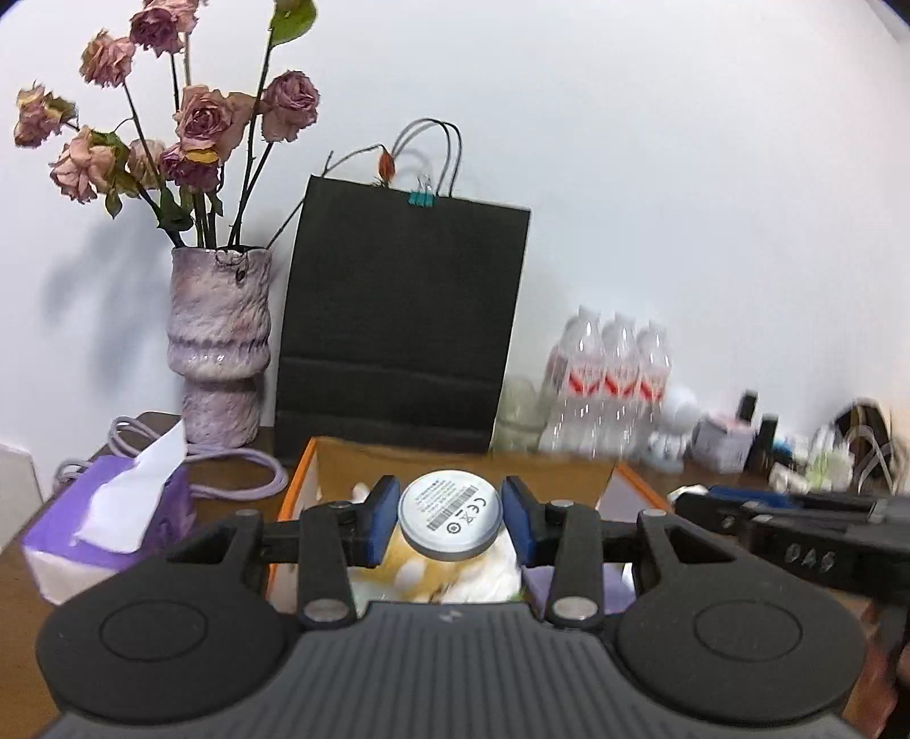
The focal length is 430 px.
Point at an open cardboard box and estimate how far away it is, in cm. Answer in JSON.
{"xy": [336, 461], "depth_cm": 39.6}
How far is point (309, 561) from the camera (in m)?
0.073
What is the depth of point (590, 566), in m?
0.073
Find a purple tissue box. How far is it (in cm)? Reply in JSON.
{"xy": [114, 523], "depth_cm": 19.2}
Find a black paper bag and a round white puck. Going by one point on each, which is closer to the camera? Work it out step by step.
Black paper bag: at (398, 324), depth ≈ 45.6 cm
Round white puck: at (451, 519), depth ≈ 13.4 cm
Compare the depths: 13.4 < 45.6
Closer: round white puck
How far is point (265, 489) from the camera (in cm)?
39.8
